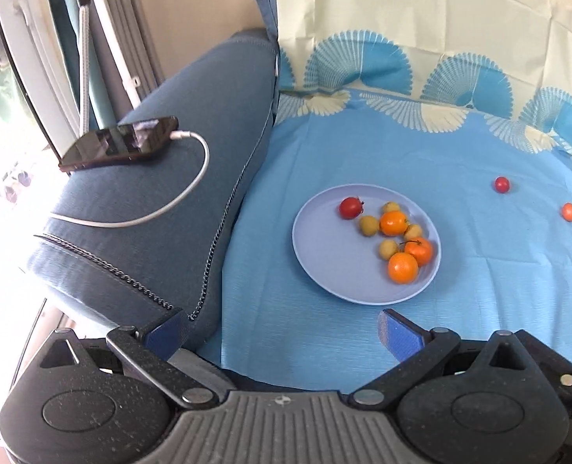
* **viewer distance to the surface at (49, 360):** 65 millimeters
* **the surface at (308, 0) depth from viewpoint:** 498 millimeters
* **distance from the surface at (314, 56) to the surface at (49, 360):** 686 millimeters
